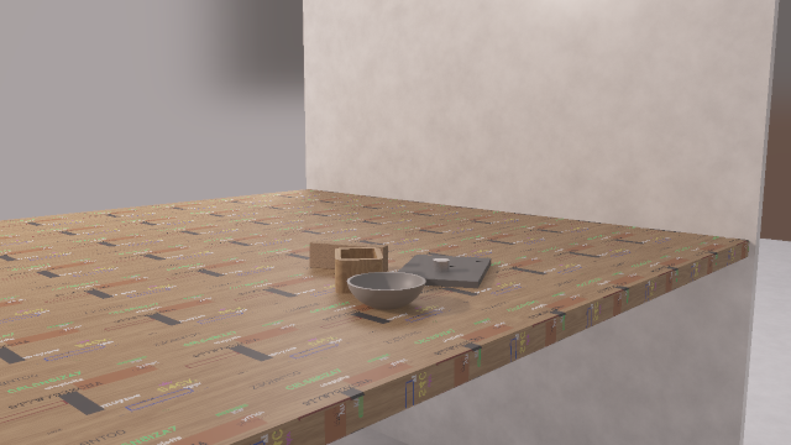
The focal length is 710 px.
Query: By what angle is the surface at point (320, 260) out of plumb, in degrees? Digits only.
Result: 0
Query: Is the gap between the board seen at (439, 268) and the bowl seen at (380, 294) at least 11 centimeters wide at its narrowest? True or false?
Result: false
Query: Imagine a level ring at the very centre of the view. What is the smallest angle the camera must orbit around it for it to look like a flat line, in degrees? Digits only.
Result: 9
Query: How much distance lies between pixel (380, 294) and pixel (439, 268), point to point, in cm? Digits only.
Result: 18
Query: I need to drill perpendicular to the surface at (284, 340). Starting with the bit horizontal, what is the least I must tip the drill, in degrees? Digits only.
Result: 90
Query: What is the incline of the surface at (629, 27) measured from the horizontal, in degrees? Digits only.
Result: 90
